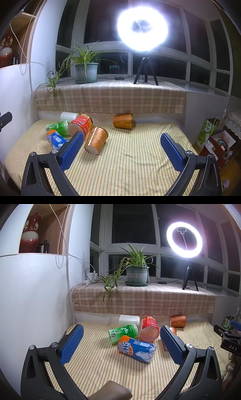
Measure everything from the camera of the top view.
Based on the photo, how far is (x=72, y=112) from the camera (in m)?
0.448

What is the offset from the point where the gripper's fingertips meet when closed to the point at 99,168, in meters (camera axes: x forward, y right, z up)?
(0.095, -0.065, -0.156)

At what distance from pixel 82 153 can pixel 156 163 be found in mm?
253

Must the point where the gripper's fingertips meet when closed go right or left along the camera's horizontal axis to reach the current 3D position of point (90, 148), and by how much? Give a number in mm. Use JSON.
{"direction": "left", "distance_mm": 98}

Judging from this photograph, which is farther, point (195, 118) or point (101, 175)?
point (195, 118)

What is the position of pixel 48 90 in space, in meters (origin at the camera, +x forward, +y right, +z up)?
(0.405, -0.413, 0.079)

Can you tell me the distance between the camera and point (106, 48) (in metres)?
0.994

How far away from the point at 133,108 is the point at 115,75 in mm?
801

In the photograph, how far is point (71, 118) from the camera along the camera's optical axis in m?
0.386

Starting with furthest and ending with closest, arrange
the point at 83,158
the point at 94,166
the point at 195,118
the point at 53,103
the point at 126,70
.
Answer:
the point at 126,70, the point at 195,118, the point at 53,103, the point at 83,158, the point at 94,166

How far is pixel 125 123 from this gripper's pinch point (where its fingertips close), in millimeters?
277

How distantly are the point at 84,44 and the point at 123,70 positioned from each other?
639 mm

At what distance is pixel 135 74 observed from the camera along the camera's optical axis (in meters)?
1.126

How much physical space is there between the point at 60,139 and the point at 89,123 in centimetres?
15.1

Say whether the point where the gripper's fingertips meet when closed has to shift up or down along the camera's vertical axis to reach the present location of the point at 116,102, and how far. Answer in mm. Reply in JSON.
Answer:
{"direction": "up", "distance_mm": 46}

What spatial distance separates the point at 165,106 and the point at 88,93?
38.5 centimetres

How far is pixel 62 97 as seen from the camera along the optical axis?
0.420 metres

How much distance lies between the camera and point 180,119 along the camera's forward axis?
47.2cm

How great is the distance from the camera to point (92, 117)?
45.4 centimetres

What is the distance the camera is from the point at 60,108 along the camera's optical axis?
0.442 m

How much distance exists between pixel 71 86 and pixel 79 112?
0.145m

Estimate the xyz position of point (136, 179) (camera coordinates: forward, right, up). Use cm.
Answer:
(19.3, 4.3, -20.6)

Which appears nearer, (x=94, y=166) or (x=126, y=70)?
(x=94, y=166)

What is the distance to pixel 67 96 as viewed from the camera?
41.8 cm

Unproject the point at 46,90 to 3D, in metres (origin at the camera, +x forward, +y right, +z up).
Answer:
(0.407, -0.435, 0.085)

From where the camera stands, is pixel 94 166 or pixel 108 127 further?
pixel 108 127

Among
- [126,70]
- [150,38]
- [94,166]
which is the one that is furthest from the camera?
[126,70]
